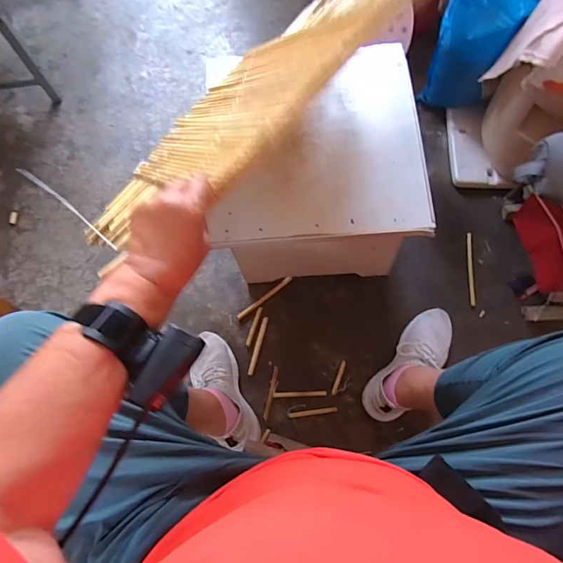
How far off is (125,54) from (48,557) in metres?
1.331

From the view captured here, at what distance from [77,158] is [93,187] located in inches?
4.23

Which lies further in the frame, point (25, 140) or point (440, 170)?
point (25, 140)

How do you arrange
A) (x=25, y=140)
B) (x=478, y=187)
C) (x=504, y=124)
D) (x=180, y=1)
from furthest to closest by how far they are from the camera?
(x=180, y=1), (x=25, y=140), (x=478, y=187), (x=504, y=124)

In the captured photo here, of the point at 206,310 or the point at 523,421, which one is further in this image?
the point at 206,310

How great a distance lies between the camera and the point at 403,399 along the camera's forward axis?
712 millimetres

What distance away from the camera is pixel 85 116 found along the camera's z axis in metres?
1.170

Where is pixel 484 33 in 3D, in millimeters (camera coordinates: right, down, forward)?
(391, -474, 780)

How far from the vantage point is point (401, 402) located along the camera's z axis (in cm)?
71.3

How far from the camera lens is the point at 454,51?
87.1 cm

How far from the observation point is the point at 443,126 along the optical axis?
105.9 cm

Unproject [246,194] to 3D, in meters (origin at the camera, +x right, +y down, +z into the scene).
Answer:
(-0.062, -0.156, 0.739)

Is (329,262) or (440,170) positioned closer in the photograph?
(329,262)

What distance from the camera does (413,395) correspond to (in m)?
0.703

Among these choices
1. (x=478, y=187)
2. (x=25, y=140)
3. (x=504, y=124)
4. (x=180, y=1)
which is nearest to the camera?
(x=504, y=124)

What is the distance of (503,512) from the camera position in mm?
385

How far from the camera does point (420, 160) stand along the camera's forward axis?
728 millimetres

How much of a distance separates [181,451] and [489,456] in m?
0.329

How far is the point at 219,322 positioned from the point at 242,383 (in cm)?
14.6

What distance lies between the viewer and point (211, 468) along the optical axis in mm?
420

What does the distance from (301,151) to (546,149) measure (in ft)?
1.300

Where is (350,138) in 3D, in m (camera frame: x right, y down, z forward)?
(0.130, -0.265, 0.759)

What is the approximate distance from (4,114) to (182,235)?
119.1 cm
